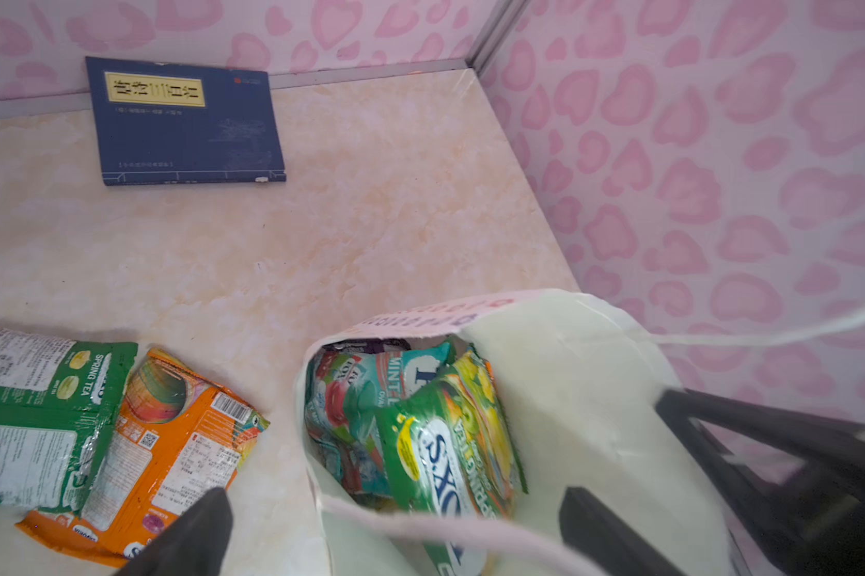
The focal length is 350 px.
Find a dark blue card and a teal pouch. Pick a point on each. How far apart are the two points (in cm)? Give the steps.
Dark blue card: pixel (186, 122), depth ≈ 39.6 cm
Teal pouch: pixel (356, 409), depth ≈ 27.9 cm
Gap in the image plane ≈ 34.4 cm
Depth gap = 39.6 - 27.9 = 11.7 cm
Total distance = sqrt(gap in the image plane^2 + depth gap^2) = sqrt(34.4^2 + 11.7^2) = 36.3 cm
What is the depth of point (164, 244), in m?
0.370
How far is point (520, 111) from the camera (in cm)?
62.9
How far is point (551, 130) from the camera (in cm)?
59.6
